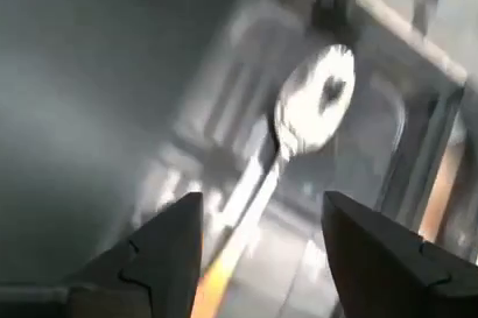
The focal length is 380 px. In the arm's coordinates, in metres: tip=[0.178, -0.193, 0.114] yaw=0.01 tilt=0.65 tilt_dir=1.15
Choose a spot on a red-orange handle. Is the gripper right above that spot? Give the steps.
Red-orange handle: at (210, 298)
Going straight down, the gripper lands at: (183, 219)
Error right in the picture ≈ 0.017 m
Error up in the picture ≈ -0.044 m
Picture right, in the arm's axes = (cos(yaw), sin(yaw)) = (cos(0.01), sin(0.01)) = (1.000, 0.010)
Picture up, in the arm's axes = (-sin(yaw), cos(yaw)) = (-0.010, 1.000)
Move = error right · picture right + error up · picture up = 0.017 · (1.000, 0.010) + (-0.044) · (-0.010, 1.000) = (0.017, -0.044) m
Target = tip + move = (0.178, -0.193) + (0.017, -0.044) = (0.195, -0.237) m
Length of the move = √(0.017² + (-0.044)²) = 0.047 m
Lined up (within 0.02 m)? 0.047 ≥ 0.02, so no
